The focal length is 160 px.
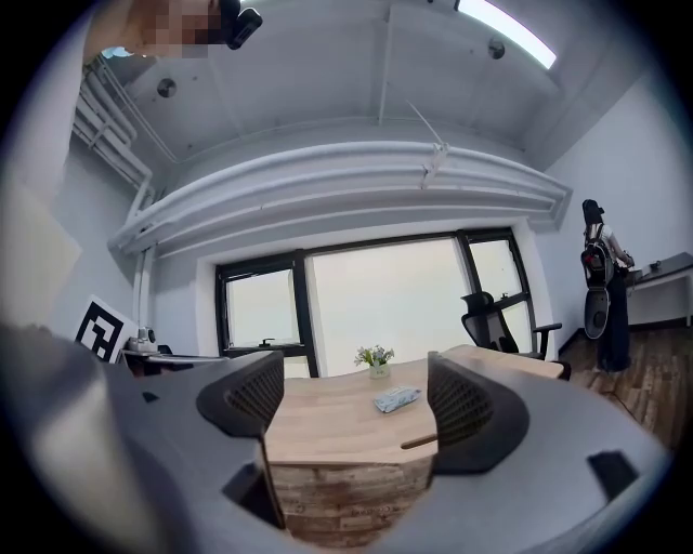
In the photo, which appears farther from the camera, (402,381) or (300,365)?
(300,365)

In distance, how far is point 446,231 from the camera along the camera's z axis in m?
1.55

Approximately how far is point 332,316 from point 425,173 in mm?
1366

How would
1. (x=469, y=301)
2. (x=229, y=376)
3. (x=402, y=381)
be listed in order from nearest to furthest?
(x=229, y=376) → (x=402, y=381) → (x=469, y=301)

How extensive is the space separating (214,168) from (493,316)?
3.02 metres

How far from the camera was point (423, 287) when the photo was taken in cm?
151.4

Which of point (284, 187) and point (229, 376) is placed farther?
point (284, 187)

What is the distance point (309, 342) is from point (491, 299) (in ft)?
5.29

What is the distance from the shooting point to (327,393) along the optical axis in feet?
2.50

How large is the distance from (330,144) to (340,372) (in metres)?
1.69

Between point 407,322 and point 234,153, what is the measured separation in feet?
8.16

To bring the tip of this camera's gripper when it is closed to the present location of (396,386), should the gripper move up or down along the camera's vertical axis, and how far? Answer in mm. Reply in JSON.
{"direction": "down", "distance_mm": 508}

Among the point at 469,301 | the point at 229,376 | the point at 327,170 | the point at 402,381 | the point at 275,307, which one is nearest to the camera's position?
the point at 229,376

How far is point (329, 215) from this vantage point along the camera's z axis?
1267mm

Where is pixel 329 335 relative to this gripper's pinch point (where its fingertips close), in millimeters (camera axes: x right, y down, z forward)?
(-178, 479, 1292)

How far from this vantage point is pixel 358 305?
4.794ft

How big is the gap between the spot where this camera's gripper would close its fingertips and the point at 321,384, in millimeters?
1004

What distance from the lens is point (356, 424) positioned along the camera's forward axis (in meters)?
0.48

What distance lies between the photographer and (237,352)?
1.27 m

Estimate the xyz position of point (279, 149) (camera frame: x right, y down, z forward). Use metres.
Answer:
(-0.695, -1.245, 1.303)

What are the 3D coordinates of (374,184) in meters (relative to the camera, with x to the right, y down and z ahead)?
(0.164, -0.642, 1.053)

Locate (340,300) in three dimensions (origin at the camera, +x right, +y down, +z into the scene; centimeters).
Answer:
(-9.1, 21.9, 146.7)

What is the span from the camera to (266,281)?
1.47 meters

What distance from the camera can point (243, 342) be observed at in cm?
136.2

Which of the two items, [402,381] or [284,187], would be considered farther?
[284,187]

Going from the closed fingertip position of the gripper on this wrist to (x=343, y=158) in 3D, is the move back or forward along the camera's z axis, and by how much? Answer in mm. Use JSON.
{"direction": "forward", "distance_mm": 703}

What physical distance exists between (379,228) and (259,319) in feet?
4.48
